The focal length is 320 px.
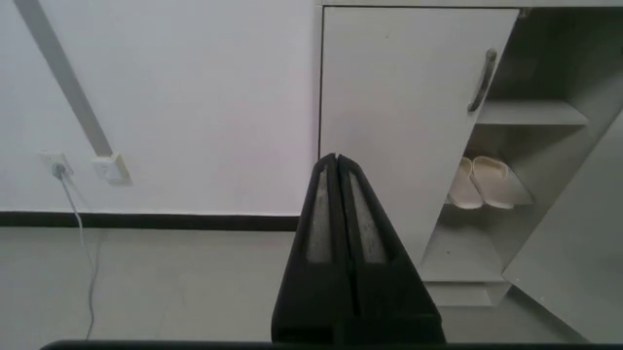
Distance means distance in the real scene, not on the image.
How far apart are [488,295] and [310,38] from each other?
84.9 cm

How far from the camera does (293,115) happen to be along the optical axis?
82.0 cm

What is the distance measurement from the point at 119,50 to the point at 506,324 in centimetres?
121.9

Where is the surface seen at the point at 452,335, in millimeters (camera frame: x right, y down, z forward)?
(384, 424, 859)

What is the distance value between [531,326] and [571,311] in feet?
0.73

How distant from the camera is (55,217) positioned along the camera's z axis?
108.2 cm

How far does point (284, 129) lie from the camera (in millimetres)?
849

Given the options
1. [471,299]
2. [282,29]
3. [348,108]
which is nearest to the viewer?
[348,108]

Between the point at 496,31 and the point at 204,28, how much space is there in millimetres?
559

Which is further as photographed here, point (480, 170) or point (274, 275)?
point (274, 275)

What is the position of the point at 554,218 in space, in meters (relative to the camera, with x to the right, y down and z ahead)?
(0.503, 0.079, 0.653)

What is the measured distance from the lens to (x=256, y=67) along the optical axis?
739 mm

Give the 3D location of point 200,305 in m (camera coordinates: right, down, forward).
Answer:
(-0.317, 0.362, 0.912)

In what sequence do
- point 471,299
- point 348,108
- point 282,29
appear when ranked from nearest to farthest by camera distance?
point 348,108 < point 282,29 < point 471,299

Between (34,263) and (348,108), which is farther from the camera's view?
(34,263)

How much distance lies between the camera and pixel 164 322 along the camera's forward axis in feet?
2.88

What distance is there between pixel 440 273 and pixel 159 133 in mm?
836

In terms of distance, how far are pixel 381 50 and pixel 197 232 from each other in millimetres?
900

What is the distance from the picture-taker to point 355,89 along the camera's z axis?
1.523 ft

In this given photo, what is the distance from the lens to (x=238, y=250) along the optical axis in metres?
1.05

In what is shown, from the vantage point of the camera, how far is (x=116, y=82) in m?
0.77

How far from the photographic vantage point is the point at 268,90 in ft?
2.54

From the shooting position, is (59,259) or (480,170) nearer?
(480,170)
